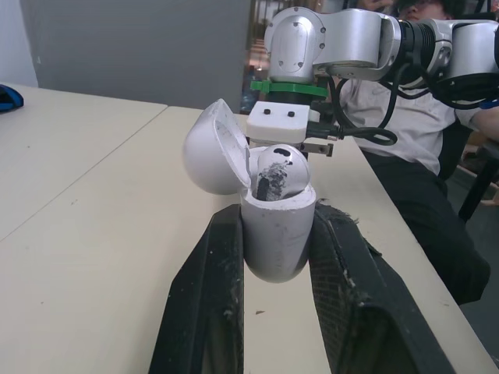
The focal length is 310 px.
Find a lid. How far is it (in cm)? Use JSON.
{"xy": [215, 152], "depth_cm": 7.9}
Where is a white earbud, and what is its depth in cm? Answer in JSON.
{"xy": [283, 167], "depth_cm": 7.9}
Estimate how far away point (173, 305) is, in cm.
6.1
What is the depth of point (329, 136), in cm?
29.1
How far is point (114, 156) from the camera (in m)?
0.414
